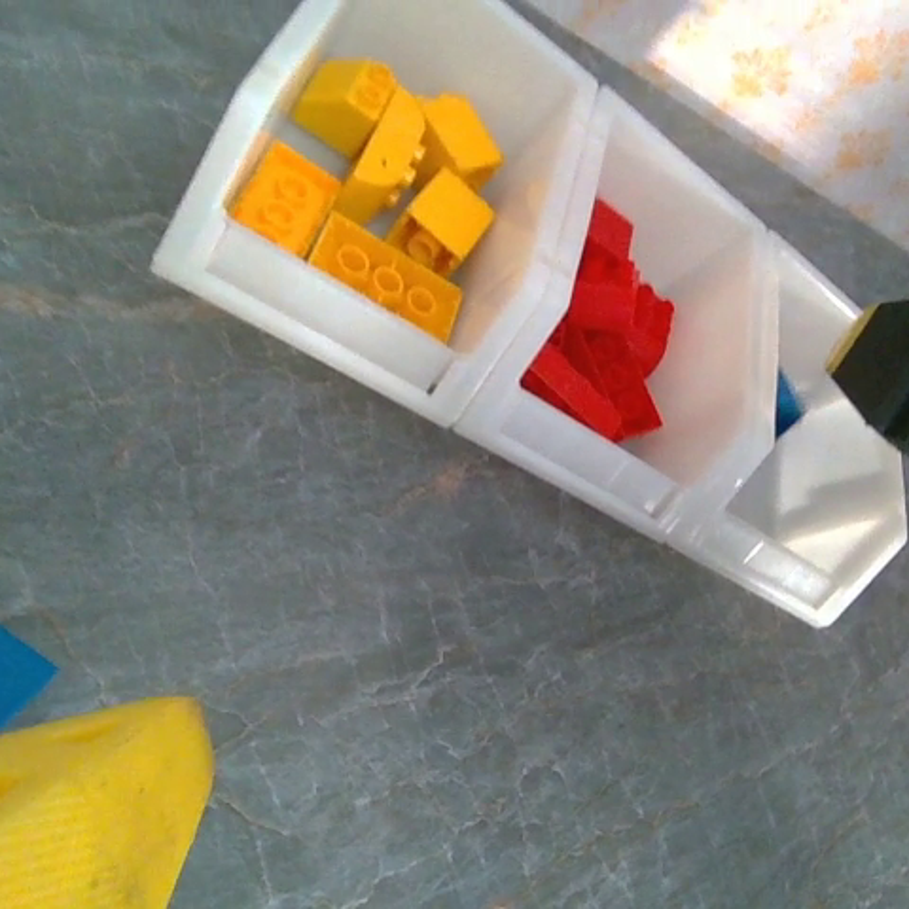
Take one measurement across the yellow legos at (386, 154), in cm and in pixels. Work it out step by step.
Physical span ≈ 2.5 cm
Edges: (365, 147), (418, 167)
Span in pixels = √((418 − 365)² + (167 − 147)²) = 57 px
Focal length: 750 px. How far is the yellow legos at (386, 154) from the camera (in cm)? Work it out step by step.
Distance from the camera = focal length × physical span / span in pixels = 750 × 2.5 / 57 = 32.9 cm
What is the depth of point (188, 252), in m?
0.247
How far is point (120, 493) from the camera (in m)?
0.245
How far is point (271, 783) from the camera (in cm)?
24.4
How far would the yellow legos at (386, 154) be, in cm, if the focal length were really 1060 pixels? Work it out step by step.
Distance from the camera = focal length × physical span / span in pixels = 1060 × 2.5 / 57 = 46.5 cm
